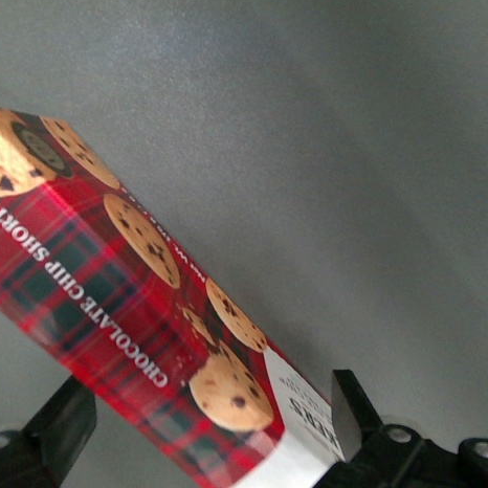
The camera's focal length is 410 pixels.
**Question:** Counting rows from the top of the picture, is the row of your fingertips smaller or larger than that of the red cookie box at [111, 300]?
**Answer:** larger

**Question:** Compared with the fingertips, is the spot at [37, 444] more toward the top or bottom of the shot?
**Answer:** bottom

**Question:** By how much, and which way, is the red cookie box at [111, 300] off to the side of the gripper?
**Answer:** 2.6 centimeters to the left

